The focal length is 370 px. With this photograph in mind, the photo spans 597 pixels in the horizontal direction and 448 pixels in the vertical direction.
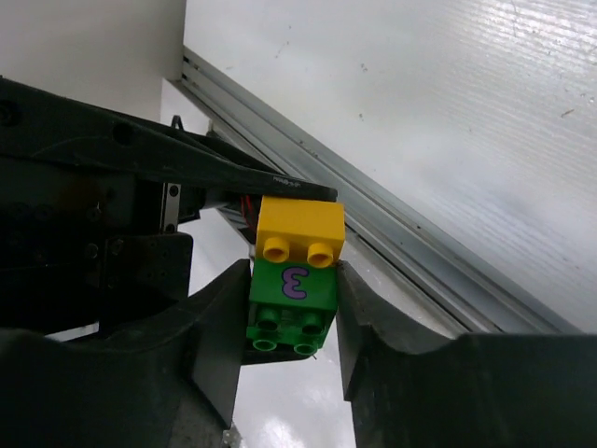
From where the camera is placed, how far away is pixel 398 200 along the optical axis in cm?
31.5

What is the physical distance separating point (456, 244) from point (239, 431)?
1.978 feet

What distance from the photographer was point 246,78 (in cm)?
46.3

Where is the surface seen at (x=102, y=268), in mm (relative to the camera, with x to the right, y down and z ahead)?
(-85, 19, 151)

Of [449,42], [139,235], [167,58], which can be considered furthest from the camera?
[167,58]

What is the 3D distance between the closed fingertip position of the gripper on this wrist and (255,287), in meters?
0.024

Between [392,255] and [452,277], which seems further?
[392,255]

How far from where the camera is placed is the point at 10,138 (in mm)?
107

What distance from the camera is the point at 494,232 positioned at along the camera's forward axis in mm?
255

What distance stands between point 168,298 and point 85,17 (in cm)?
55.3

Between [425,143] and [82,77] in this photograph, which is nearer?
[425,143]

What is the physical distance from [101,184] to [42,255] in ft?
0.112

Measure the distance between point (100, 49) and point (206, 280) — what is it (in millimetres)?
418

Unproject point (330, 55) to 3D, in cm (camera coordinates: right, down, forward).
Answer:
(2.3, -15.7, 34.6)

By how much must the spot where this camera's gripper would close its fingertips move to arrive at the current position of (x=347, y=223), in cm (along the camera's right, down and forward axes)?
(4.7, -1.7, 22.2)

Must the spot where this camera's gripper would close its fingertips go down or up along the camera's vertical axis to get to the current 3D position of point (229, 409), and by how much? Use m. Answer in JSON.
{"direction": "down", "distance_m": 0.036}

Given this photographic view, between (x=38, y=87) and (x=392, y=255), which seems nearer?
(x=392, y=255)

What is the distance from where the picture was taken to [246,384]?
24.43 inches

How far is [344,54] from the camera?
33.2 centimetres

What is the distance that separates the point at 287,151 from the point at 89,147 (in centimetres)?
31.4

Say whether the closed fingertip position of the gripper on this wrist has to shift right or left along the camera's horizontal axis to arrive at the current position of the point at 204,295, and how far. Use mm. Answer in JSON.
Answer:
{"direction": "left", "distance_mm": 23}

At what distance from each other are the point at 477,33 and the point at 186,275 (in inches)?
9.43

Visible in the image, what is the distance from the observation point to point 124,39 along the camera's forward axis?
1.900 feet

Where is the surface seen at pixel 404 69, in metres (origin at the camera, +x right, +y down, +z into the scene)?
(0.077, -0.120, 0.288)

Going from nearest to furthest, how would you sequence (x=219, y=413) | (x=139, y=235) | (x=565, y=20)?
(x=219, y=413) < (x=139, y=235) < (x=565, y=20)

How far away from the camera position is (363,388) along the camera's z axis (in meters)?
0.068

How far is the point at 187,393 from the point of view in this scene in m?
0.070
